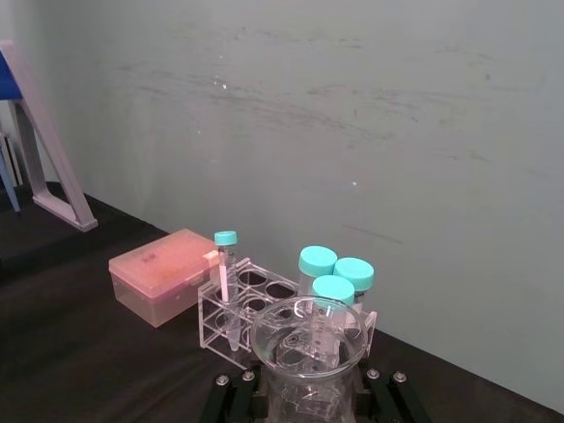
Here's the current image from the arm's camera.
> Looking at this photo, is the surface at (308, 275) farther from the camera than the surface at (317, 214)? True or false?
false
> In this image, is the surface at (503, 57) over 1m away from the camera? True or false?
false
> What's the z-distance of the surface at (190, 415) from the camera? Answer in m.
About 0.327m.
